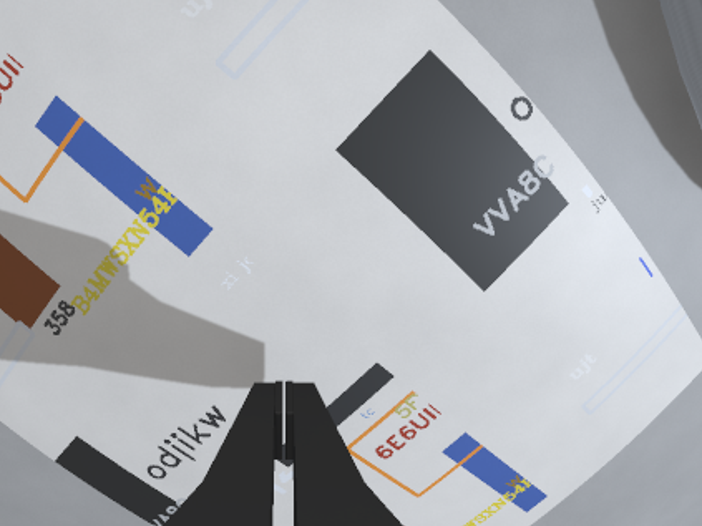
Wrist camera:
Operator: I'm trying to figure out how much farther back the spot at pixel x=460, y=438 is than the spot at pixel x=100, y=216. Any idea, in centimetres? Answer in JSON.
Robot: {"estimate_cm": 4.4}
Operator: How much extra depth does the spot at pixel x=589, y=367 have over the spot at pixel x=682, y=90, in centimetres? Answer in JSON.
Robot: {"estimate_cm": 3.3}
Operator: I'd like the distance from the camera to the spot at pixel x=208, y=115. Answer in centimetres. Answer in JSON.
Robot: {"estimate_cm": 14.2}
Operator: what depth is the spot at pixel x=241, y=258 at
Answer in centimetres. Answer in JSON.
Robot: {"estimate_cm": 15.8}
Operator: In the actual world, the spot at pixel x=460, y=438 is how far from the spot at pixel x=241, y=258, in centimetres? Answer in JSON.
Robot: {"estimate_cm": 10.5}
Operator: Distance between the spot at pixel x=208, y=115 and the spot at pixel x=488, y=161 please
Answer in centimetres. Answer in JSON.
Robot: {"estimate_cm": 8.3}
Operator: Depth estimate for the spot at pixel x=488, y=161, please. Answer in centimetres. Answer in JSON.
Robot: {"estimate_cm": 15.6}
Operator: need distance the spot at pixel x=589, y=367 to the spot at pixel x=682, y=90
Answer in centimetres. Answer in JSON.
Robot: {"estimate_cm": 10.5}
